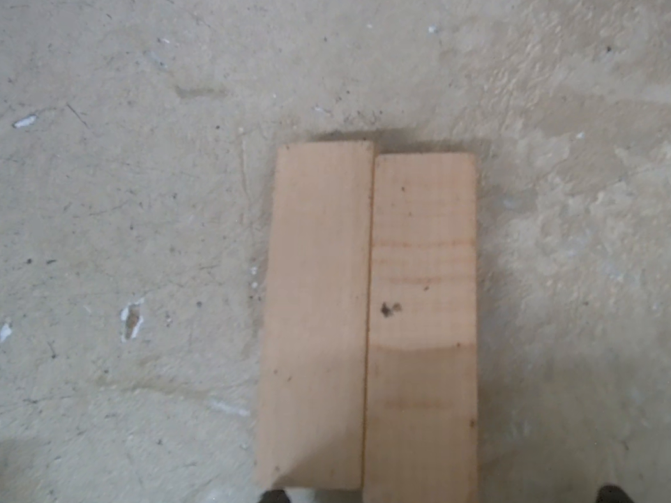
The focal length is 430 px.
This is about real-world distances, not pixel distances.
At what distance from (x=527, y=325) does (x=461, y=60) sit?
7.2 centimetres

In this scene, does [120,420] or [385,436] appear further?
[120,420]

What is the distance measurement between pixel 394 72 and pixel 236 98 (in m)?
0.047

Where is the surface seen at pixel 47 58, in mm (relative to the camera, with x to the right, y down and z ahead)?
(-86, -56, 163)

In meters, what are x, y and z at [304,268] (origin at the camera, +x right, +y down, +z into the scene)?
(-0.006, 0.004, 0.106)

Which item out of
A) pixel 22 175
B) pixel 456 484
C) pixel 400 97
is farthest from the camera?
pixel 22 175

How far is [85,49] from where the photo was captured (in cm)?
16.0

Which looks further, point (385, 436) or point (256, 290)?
point (256, 290)

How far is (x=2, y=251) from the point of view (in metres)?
0.153

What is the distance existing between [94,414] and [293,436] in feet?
0.208

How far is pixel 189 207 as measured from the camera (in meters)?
0.137

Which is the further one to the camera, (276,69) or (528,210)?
(276,69)

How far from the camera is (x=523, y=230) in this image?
0.105m

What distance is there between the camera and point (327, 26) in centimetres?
13.5

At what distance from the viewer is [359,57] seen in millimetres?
130

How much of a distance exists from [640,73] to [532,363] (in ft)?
0.260

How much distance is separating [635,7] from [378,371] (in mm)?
115

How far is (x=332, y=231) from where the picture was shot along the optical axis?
10.6cm

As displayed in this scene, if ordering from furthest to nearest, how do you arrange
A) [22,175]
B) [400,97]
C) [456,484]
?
[22,175] → [400,97] → [456,484]

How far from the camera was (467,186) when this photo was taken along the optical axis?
9.7 cm

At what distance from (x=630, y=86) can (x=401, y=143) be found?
64 mm

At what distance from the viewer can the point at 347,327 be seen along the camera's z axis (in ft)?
0.328

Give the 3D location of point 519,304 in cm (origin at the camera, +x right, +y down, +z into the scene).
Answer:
(4.7, 1.3, 10.2)
